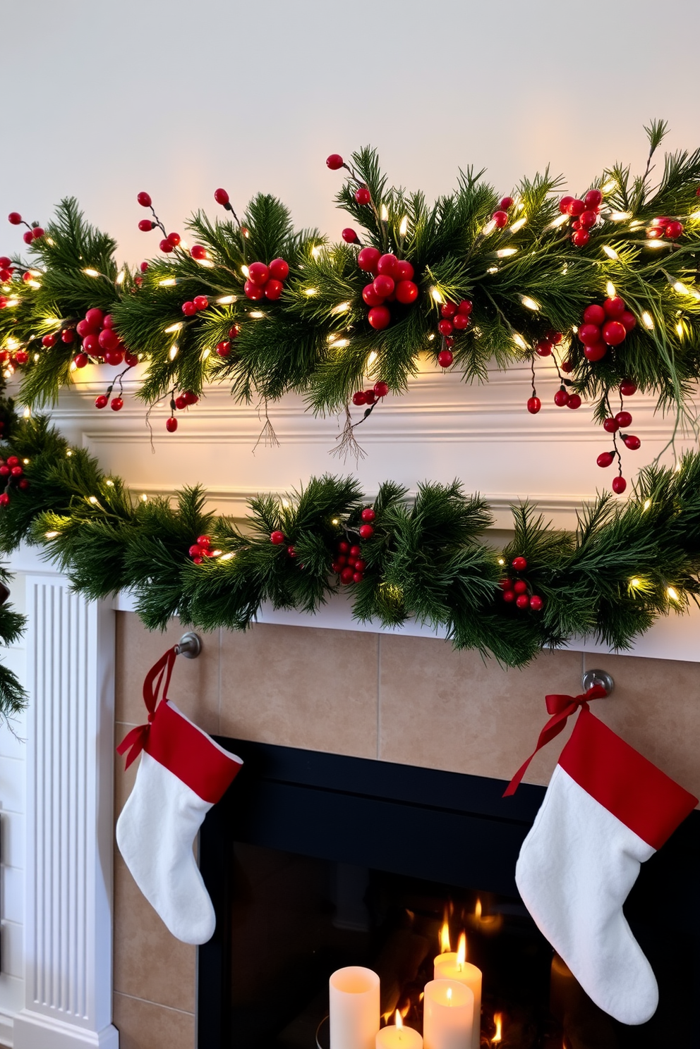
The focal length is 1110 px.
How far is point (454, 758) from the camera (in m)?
1.55
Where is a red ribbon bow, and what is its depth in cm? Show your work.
Position in the image: (150, 702)
Edge pixels: (125, 769), (171, 648)
Apparent span = sqrt((171 - 125)^2 + (769 - 648)^2) = 129 px
Physical span: about 19.4 cm
Depth = focal length * physical span / apparent span = 1110 * 19.4 / 129 = 166.9 cm
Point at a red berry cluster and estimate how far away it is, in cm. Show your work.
Position in the image: (624, 438)
Edge pixels: (615, 493), (626, 378)
Apparent span = sqrt((626 - 615)^2 + (493 - 378)^2) = 116 px
Physical span: about 13.5 cm
Depth = focal length * physical span / apparent span = 1110 * 13.5 / 116 = 129.2 cm
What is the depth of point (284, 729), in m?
1.66
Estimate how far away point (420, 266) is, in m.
1.31
